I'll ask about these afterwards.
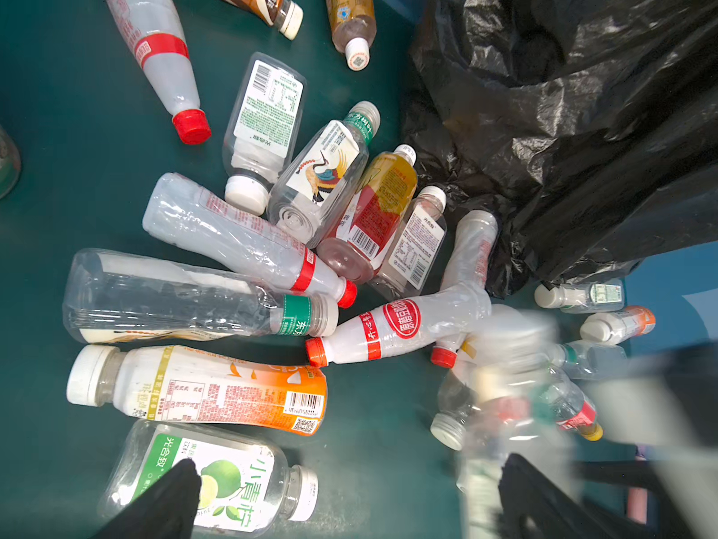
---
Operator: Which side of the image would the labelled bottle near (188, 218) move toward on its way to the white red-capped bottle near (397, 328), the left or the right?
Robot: right
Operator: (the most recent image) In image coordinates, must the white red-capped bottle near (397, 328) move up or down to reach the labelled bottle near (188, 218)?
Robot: up
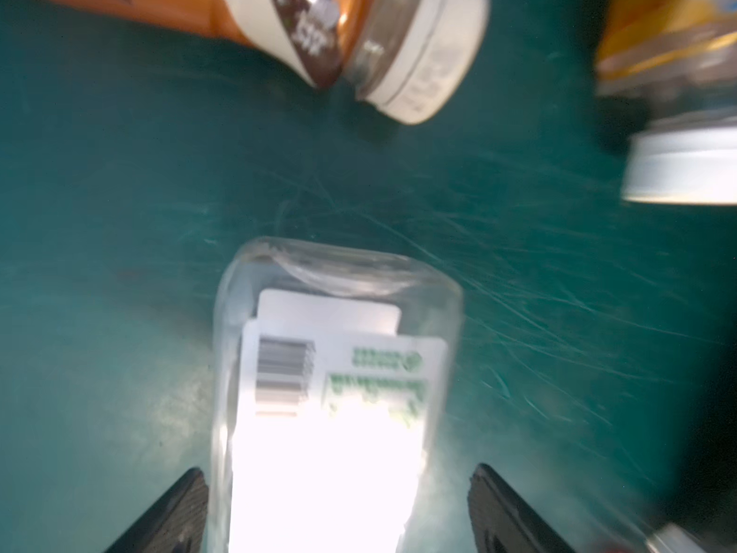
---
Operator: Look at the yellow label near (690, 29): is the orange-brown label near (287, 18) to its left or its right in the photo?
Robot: left
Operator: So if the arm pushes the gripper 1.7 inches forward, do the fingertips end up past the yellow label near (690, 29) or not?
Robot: yep
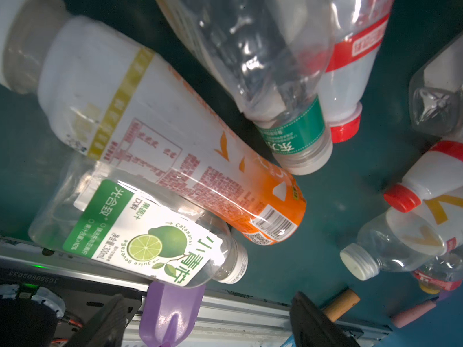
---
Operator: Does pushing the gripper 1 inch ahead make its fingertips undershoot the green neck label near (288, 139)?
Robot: yep
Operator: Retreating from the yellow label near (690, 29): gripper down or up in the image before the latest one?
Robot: down
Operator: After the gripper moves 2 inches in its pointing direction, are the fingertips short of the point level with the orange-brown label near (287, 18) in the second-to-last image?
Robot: nope
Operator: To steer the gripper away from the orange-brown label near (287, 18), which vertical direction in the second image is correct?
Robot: down
